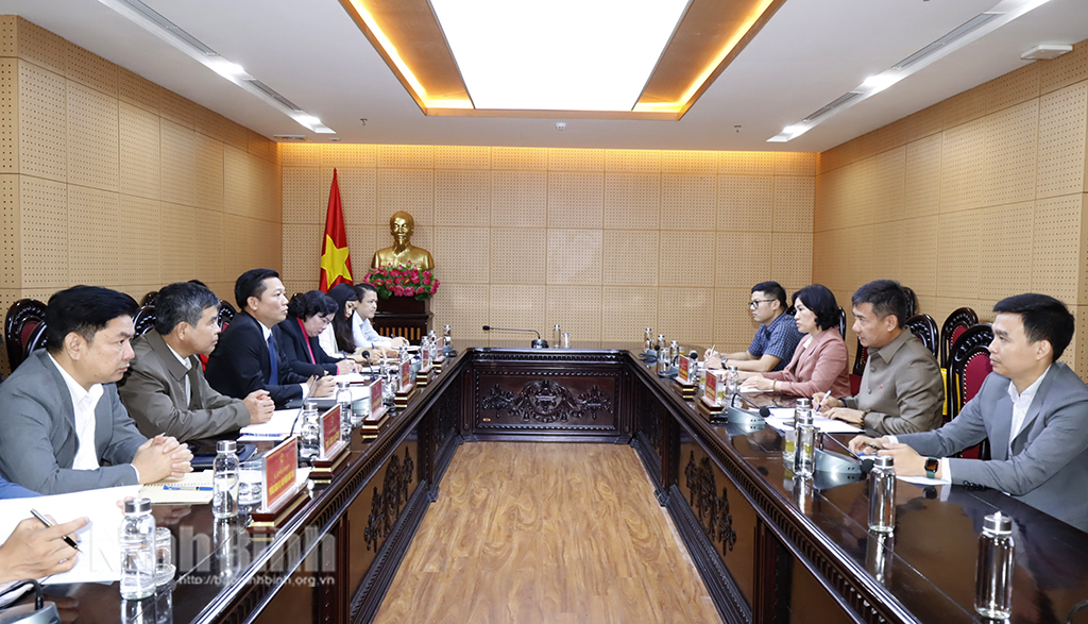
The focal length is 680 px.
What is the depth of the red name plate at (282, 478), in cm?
162.4
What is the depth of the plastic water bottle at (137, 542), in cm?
113.9
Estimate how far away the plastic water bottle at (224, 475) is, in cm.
153.7
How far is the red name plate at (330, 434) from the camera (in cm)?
201.6
